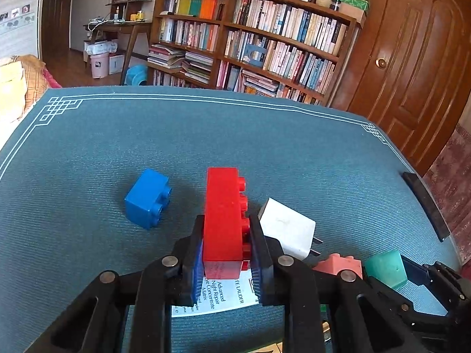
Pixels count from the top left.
the blue brick at pixel (148, 198)/the long red brick at pixel (223, 213) closer to camera: The long red brick.
the long red brick at pixel (223, 213) span across: 2.3cm.
the blue-green mat at pixel (93, 145) camera range: 19.7cm.
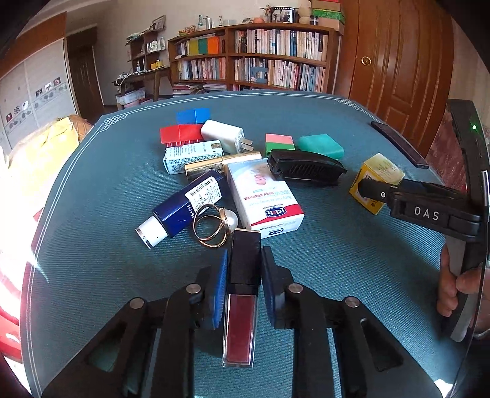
the lip gloss tube at pixel (240, 321)/the white charger at pixel (221, 139) closer to camera: The lip gloss tube.
the blue bottle at pixel (186, 208) span across: 2.7cm.
the blue bottle at pixel (186, 208) camera range: 14.5cm.
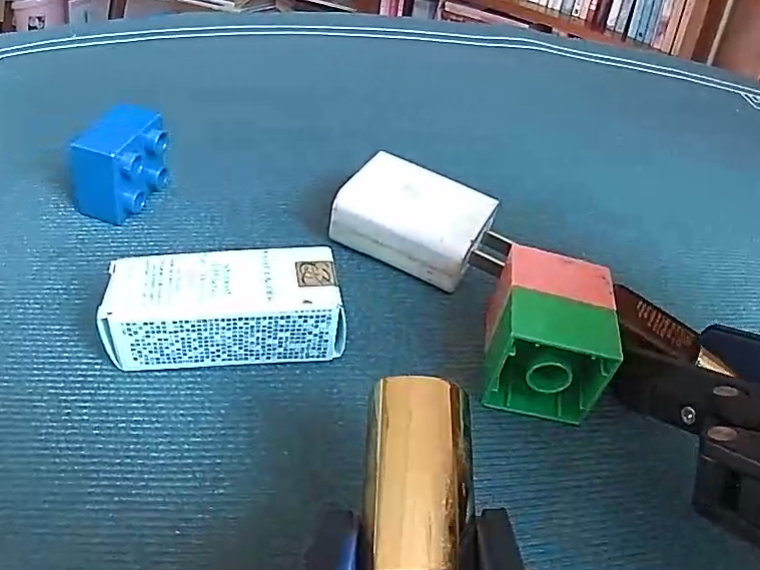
the white patterned box at pixel (223, 308)/the dark bottle at pixel (657, 331) closer to camera: The white patterned box.
the gold tube at pixel (419, 566) camera range: 10.4cm.
